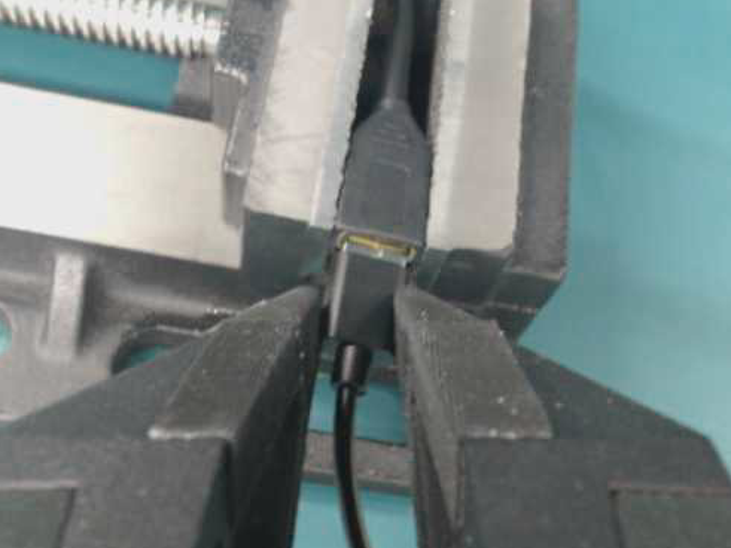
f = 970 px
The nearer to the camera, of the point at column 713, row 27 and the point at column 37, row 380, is the point at column 37, row 380.
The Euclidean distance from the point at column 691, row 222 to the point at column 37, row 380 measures 6.9 in.
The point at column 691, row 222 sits 10.6 in from the camera.
